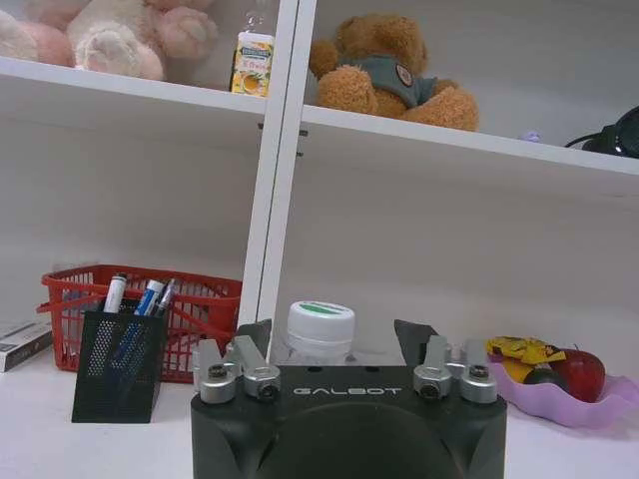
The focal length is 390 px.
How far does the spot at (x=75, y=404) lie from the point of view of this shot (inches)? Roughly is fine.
15 inches
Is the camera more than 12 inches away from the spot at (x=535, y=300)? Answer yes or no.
yes
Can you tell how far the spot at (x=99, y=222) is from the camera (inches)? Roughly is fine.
25 inches
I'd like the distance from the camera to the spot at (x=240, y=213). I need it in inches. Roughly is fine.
25 inches
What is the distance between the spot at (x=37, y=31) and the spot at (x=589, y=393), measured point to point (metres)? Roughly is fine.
0.86 metres
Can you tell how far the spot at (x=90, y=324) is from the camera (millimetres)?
369 millimetres
